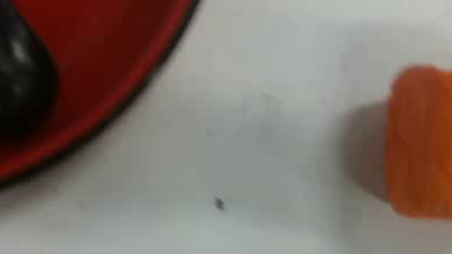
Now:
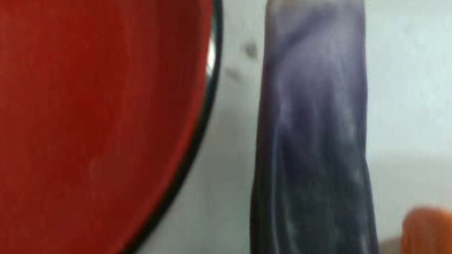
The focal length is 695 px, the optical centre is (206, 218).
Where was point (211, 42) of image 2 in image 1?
out of view
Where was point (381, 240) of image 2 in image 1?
[366, 104]
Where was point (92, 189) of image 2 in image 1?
[92, 38]
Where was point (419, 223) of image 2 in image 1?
[411, 81]
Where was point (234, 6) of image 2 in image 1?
out of view
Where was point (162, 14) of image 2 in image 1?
out of view
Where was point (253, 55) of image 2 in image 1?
out of view
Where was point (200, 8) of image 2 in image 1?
out of view
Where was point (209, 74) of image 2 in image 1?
out of view
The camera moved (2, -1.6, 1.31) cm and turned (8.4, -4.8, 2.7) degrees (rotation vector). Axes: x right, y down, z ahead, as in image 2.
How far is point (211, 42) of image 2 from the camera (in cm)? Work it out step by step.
In image 1: out of view, so can't triangulate
Estimated depth ~ 23.7 cm
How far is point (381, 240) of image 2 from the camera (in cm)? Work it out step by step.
In image 1: (366, 104)
Lens distortion: small
With the camera's turn undone = (366, 104) rotated by (-8.4, 4.8, -2.7) degrees = (423, 197)
Parallax in y = 197 - 240 = -43 px
Pixels from centre = 197 - 218 = -21 px
Depth = (focal length * move down - pixels from centre * move ahead) / parallax = (695 * (-1.6) - (-21) * 1.31) / (-43) = (-1112 - (-27.51)) / (-43) = -1084.49 / (-43) = 25.2 cm
